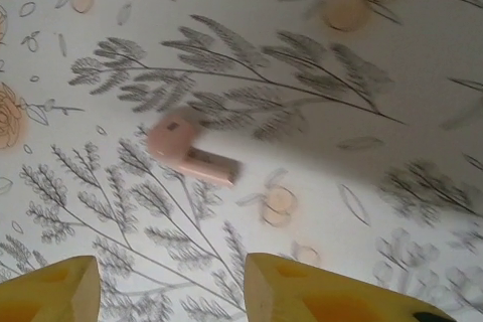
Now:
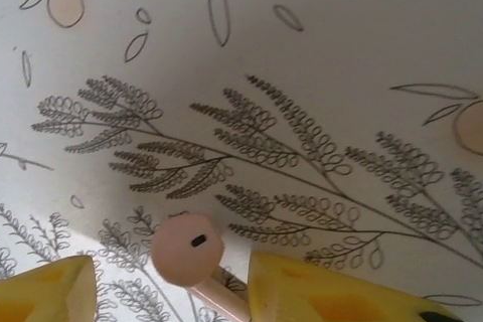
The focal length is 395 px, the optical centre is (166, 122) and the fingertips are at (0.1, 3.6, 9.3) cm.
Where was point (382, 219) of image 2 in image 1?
[298, 93]
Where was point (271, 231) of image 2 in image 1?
[227, 120]
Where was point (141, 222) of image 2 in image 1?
[143, 135]
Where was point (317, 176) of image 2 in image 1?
[248, 72]
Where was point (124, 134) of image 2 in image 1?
[125, 73]
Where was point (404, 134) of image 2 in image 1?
[294, 29]
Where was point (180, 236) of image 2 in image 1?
[163, 129]
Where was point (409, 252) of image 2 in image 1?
[322, 113]
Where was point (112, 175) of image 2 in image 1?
[121, 104]
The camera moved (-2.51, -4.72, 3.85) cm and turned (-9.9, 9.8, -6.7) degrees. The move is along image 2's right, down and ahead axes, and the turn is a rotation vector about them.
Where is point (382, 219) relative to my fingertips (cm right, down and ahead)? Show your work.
In image 1: (298, 93)
Lens distortion: small
Without the rotation = (298, 93) rotated by (9.9, -9.8, 6.7) degrees = (235, 37)
Disparity in y = 37 − 219 = -182 px
Pixels from centre = 37 − 122 = -85 px
Depth = (focal length × move down − pixels from centre × move ahead) ÷ disparity = (395 × (-4.72) − (-85) × 3.85) ÷ (-182) = (-1864.4 − (-327.25)) ÷ (-182) = -1537.15 ÷ (-182) = 8.4 cm
Right of the camera = (x − centre x) × depth ÷ focal length = (382 − 166) × 8.4 ÷ 395 = 4.6 cm
Down from the camera = (y − centre y) × depth ÷ focal length = (219 − 122) × 8.4 ÷ 395 = 2.1 cm
From the fingertips = (right, down, depth) − fingertips = (4.6, 2.1, 8.4) − (0.1, 3.6, 9.3) = (4.5, -1.5, -0.9) cm
Between the fingers? maybe
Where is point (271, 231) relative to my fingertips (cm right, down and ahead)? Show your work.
In image 1: (227, 120)
Lens distortion: small
Without the rotation = (227, 120) rotated by (9.9, -9.8, 6.7) degrees = (163, 55)
Disparity in y = 55 − 231 = -176 px
Pixels from centre = 55 − 122 = -67 px
Depth = (focal length × move down − pixels from centre × move ahead) ÷ disparity = (395 × (-4.72) − (-67) × 3.85) ÷ (-176) = (-1864.4 − (-257.95)) ÷ (-176) = -1606.45 ÷ (-176) = 9.1 cm
Right of the camera = (x − centre x) × depth ÷ focal length = (271 − 166) × 9.1 ÷ 395 = 2.4 cm
Down from the camera = (y − centre y) × depth ÷ focal length = (231 − 122) × 9.1 ÷ 395 = 2.5 cm
From the fingertips = (right, down, depth) − fingertips = (2.4, 2.5, 9.1) − (0.1, 3.6, 9.3) = (2.3, -1.1, -0.2) cm
Between the fingers? maybe
